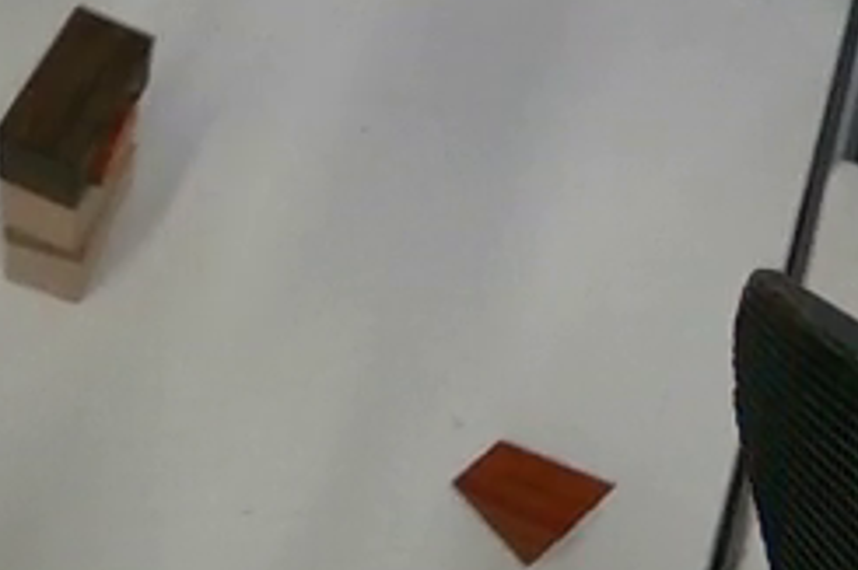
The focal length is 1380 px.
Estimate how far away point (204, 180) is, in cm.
56.6
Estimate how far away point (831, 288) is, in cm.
60.6
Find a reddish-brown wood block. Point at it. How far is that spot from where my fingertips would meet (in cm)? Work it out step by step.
Where the fingertips would meet: pixel (329, 290), depth ≈ 14.9 cm
Reddish-brown wood block: pixel (534, 501), depth ≈ 52.0 cm
Ahead = object depth − fingertip depth = 52.0 − 14.9 = 37.1 cm
Right of the fingertips ≈ 6.3 cm
Down from the fingertips ≈ 12.5 cm
Distance = √(ahead² + right² + down²) = √(37.1² + 6.3² + 12.5²) = 39.7 cm
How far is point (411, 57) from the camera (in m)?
0.63
